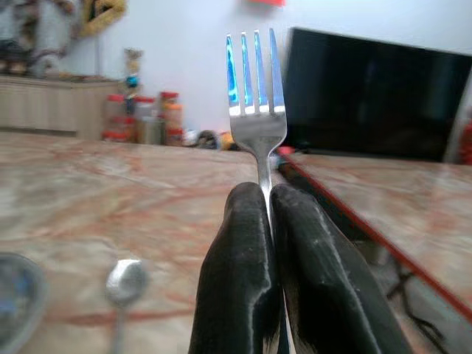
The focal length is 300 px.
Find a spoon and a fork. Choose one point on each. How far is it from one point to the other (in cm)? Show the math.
Spoon: at (127, 280), depth ~ 30.9 cm
Fork: at (258, 125), depth ~ 12.4 cm
Difference in the image plane ~ 17.7 cm
Depth difference = 30.9 - 12.4 = 18.5 cm
Straight-line distance = sqrt(difference in the image plane**2 + depth difference**2) = sqrt(17.7**2 + 18.5**2) = 25.6 cm
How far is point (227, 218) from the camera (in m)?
0.078
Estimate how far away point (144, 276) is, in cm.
32.9
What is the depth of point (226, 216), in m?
0.080
